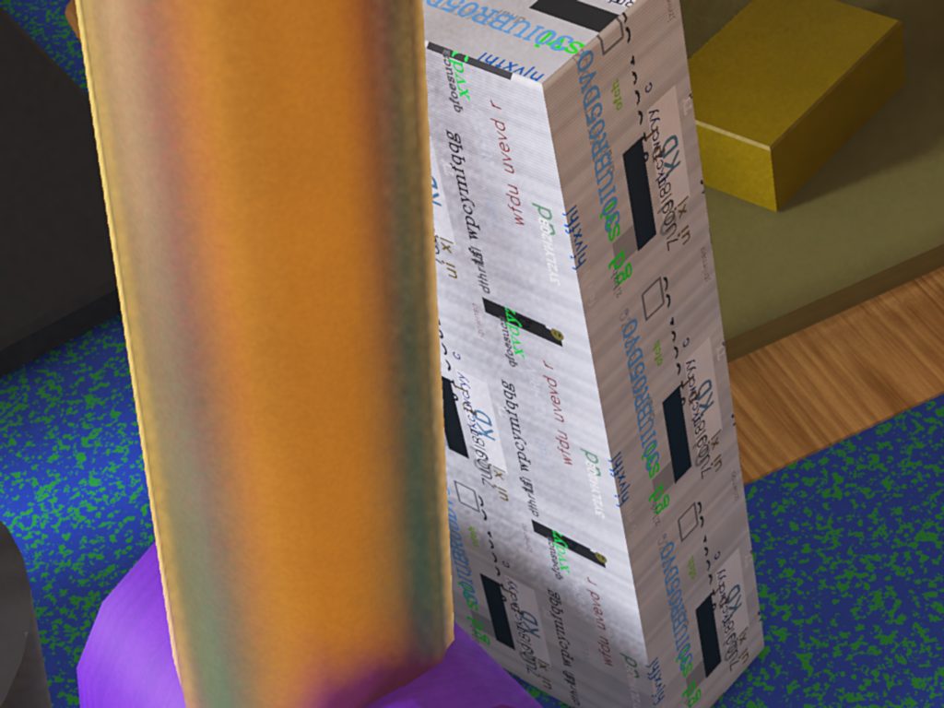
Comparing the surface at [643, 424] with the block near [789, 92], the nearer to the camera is the surface at [643, 424].
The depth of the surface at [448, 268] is 451 millimetres.
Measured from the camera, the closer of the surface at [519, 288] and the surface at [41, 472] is the surface at [519, 288].
